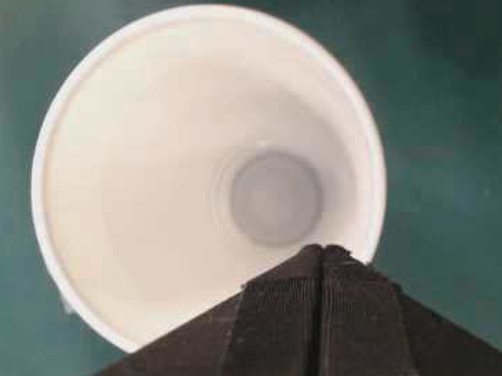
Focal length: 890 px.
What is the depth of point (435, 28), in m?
0.239
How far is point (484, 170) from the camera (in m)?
0.240
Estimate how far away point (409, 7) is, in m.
0.239
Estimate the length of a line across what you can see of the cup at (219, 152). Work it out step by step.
Physical size ≈ 7.1 cm
Opposite edges: (34, 223), (363, 99)
Size in pixels = √((363 − 34)² + (223 − 99)²) = 352 px
